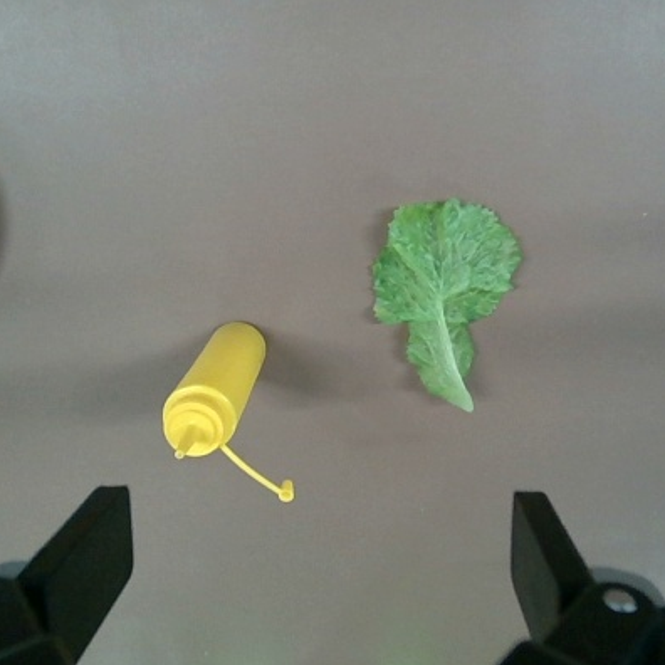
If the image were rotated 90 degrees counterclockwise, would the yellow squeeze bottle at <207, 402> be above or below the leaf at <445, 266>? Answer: below
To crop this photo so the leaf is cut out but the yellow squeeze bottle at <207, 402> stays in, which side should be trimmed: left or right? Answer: right
